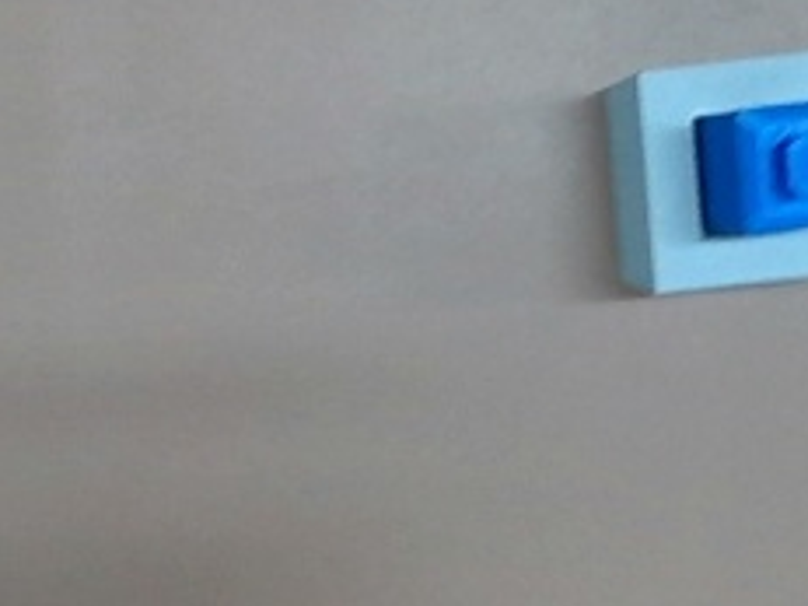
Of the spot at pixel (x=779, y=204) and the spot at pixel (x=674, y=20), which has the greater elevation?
the spot at pixel (x=779, y=204)
